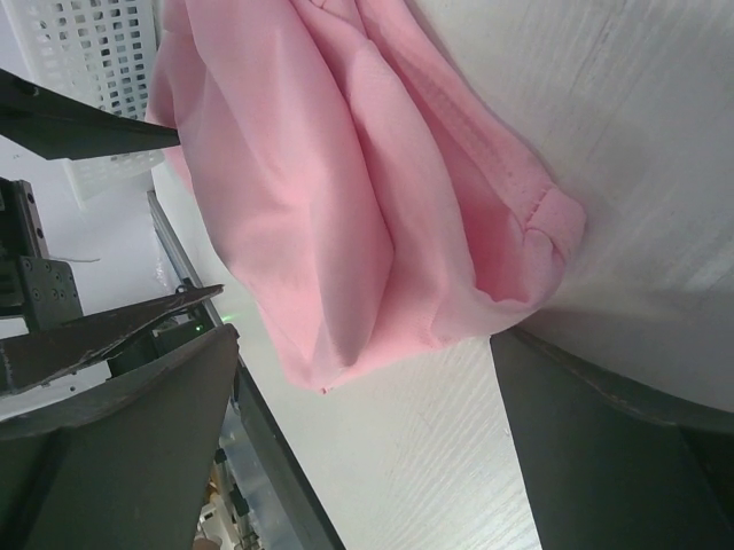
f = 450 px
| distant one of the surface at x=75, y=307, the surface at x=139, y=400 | the surface at x=75, y=307 |
